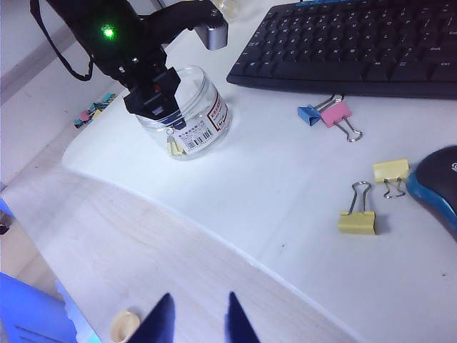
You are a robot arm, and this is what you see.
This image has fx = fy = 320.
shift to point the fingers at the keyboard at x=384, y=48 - 15.4 centimeters to the right and 1.6 centimeters up
